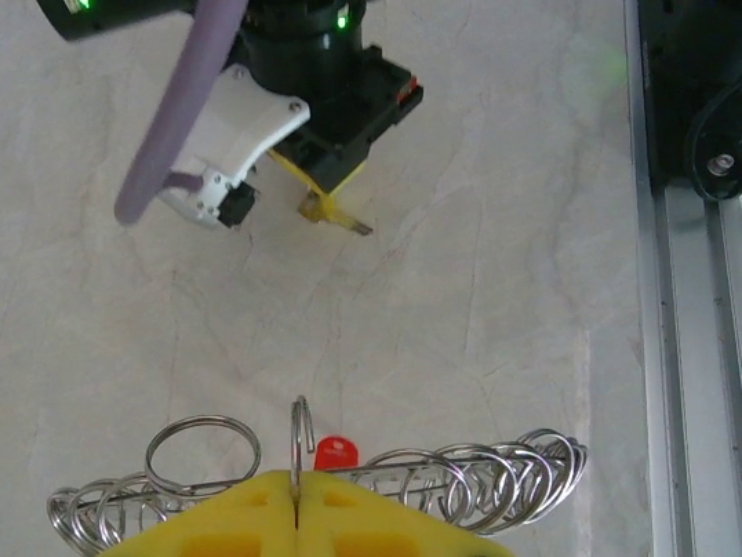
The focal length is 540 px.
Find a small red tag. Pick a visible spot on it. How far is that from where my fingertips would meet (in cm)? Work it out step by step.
Where the fingertips would meet: at (297, 501), depth ≈ 9.3 cm
Small red tag: at (335, 452), depth ≈ 28.3 cm
Forward = object depth - fingertip depth = 28.3 - 9.3 = 19.0 cm
Right of the fingertips ≈ 2.2 cm
Down from the fingertips ≈ 4.6 cm
Total distance = √(forward² + right² + down²) = √(19.0² + 2.2² + 4.6²) = 19.7 cm
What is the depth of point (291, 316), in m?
0.330
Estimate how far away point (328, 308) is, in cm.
33.0
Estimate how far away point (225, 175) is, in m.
0.245
